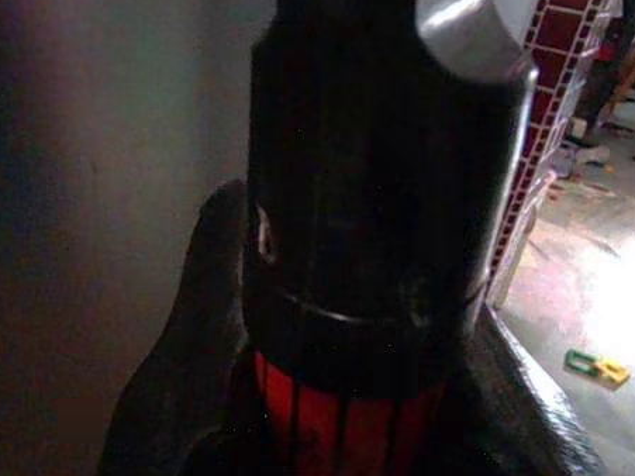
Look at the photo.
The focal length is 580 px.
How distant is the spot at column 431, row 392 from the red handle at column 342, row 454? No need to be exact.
about 1 centimetre
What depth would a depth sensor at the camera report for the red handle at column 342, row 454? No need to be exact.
about 6 centimetres
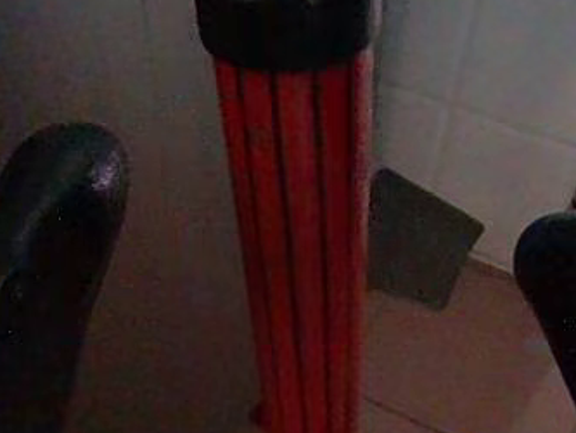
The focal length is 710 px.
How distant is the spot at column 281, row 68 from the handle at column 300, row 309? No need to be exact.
about 5 centimetres
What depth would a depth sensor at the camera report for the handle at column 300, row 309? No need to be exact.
about 12 centimetres
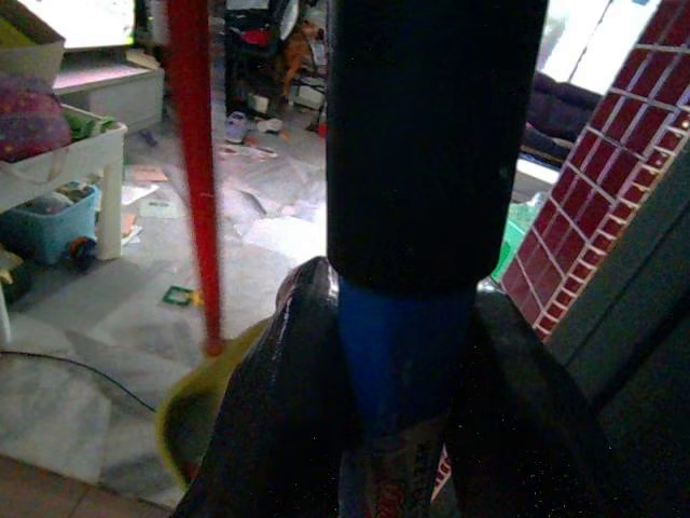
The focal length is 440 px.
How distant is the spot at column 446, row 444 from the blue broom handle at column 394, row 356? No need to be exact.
about 3 centimetres
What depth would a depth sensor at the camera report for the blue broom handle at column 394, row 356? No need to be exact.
about 6 centimetres
